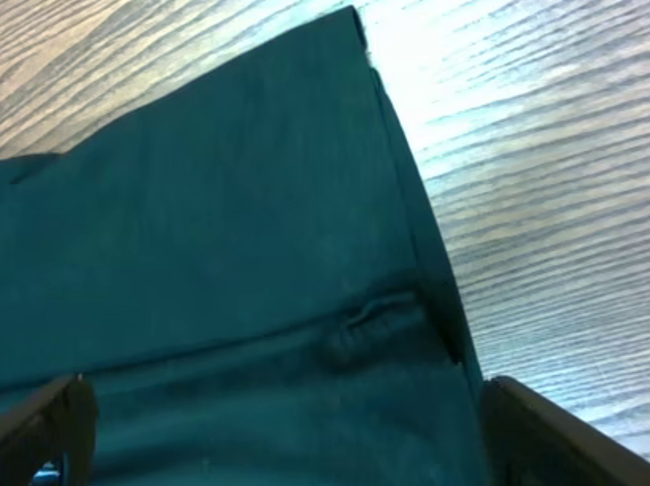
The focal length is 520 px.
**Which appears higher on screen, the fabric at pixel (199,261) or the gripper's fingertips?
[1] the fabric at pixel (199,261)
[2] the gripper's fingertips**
[1] the fabric at pixel (199,261)

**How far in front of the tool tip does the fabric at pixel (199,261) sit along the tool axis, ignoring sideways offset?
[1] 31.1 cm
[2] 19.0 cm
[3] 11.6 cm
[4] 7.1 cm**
[2] 19.0 cm

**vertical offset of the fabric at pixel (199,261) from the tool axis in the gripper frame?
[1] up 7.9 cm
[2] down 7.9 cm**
[2] down 7.9 cm

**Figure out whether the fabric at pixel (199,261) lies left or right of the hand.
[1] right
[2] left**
[2] left

